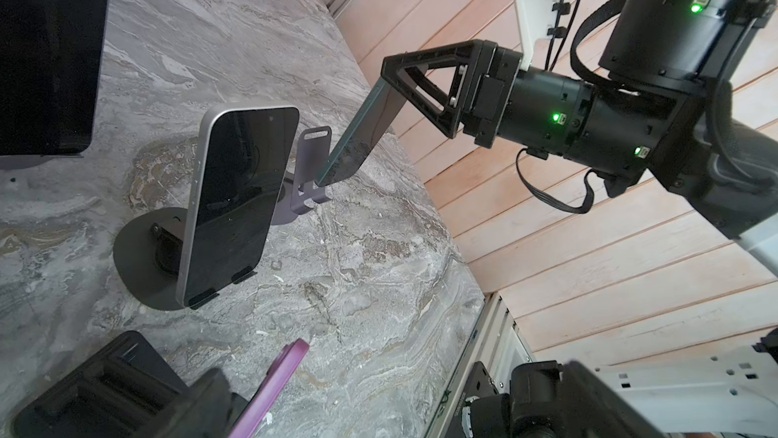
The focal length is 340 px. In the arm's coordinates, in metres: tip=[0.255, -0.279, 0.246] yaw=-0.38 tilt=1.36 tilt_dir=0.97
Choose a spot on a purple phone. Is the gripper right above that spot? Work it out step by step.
Purple phone: at (276, 393)
Spot straight below the gripper: (250, 431)
Gap right in the image: about 0.007 m
Gap up in the image: about 0.015 m
Image right, in the arm's axes = (cos(yaw), sin(yaw)) = (cos(-0.38), sin(-0.38)) = (0.929, -0.371)
Image up, in the arm's axes = (-sin(yaw), cos(yaw)) = (0.371, 0.929)
Move = gap right * image right + gap up * image up = 0.007 * (0.929, -0.371) + 0.015 * (0.371, 0.929) = (0.012, 0.011) m
Goal = tip + move = (0.255, -0.279) + (0.012, 0.011) = (0.267, -0.268) m
Distance to move = sqrt(0.012^2 + 0.011^2) = 0.016 m
Lined up (within 0.02 m)? 0.016 < 0.02, so yes
